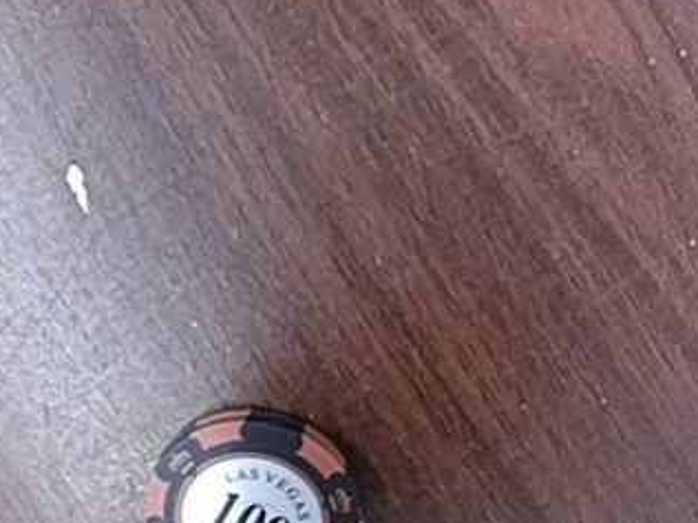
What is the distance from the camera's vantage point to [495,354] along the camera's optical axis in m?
0.134

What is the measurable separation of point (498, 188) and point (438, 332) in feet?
0.091

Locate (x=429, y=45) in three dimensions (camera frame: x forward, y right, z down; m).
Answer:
(0.129, 0.014, -0.038)

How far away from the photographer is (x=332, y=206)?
132 mm

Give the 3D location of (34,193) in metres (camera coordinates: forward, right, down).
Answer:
(0.132, -0.059, -0.012)

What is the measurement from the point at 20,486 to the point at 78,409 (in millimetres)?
23

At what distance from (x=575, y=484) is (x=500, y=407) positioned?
0.074ft

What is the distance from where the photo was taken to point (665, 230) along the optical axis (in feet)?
0.433

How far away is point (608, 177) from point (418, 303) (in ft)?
0.137

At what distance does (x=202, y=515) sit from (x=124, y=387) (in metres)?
0.028

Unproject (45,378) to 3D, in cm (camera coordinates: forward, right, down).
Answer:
(13.5, -5.8, 2.3)

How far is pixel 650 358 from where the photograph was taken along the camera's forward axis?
0.440 feet

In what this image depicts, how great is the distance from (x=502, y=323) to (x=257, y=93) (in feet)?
0.198

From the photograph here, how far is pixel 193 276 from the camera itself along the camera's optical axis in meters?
0.133

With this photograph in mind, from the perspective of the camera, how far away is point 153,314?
0.134m

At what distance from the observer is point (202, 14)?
129 millimetres

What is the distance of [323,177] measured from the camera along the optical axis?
0.131 metres

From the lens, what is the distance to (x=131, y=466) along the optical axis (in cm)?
13.7
